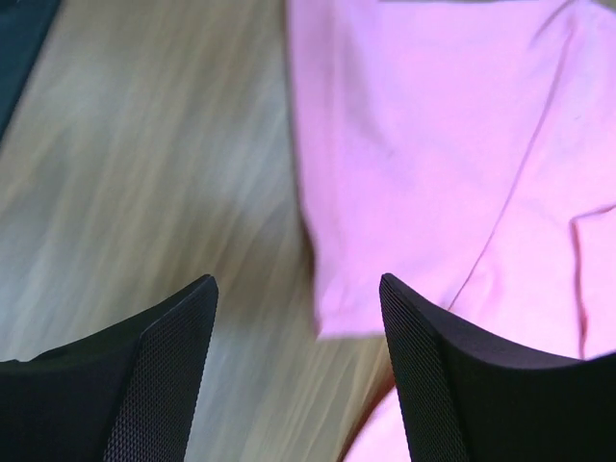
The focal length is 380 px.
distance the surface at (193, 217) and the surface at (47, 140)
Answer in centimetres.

6.2 cm

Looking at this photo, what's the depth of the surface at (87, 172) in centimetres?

15.1 cm

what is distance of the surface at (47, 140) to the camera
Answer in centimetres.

14.5 cm

